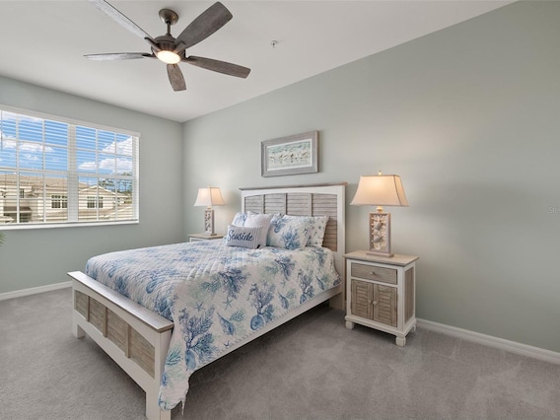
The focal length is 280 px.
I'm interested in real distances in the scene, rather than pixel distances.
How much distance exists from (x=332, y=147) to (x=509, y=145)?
157cm

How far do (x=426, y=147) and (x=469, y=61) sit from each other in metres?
0.76

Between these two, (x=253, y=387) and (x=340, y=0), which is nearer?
(x=253, y=387)

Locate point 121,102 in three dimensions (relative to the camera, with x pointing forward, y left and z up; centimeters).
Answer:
(408, 241, 164)

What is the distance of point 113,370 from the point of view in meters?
1.89

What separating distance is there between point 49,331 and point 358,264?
2871 mm

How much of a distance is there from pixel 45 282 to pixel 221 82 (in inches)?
139

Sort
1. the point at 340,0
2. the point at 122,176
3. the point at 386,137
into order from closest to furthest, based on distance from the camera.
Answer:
the point at 340,0 → the point at 386,137 → the point at 122,176

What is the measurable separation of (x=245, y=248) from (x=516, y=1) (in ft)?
10.1

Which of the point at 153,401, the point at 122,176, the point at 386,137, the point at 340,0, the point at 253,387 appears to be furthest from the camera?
the point at 122,176

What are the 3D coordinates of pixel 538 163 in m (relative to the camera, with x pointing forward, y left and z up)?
(2.18, -1.96, 0.36)

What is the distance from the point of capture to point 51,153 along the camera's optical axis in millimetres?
3640

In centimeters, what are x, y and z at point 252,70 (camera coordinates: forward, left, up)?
(321, 32, 163)

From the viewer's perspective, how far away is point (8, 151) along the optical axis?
10.8 feet

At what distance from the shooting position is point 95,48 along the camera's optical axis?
2.68 metres

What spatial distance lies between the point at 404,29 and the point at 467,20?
19.6 inches

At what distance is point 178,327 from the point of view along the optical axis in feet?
4.80

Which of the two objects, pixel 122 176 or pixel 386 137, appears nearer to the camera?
pixel 386 137

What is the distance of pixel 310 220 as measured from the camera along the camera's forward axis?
10.1ft

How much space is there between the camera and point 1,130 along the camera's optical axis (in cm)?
324

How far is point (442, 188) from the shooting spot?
8.45 ft

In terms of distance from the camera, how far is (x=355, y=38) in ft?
8.71

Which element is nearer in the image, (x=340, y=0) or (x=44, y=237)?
(x=340, y=0)
